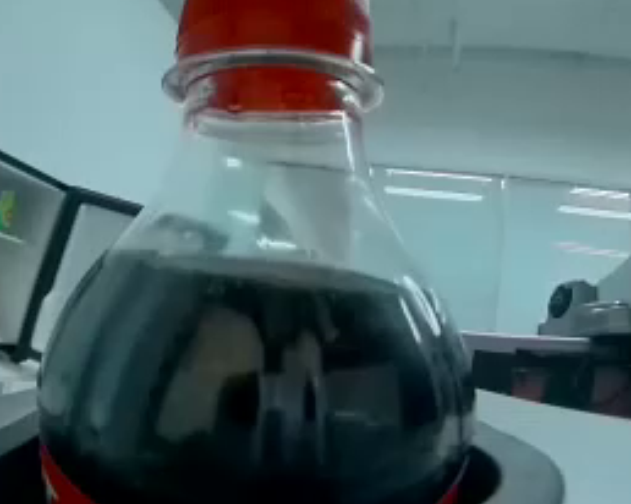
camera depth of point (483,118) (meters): 2.80
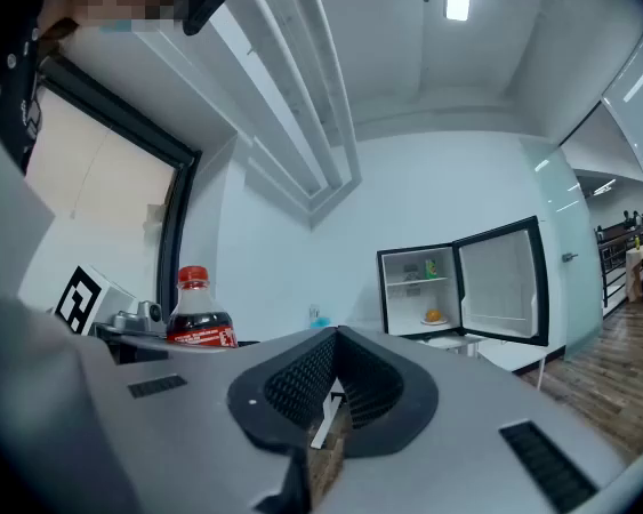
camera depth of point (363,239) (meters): 1.39
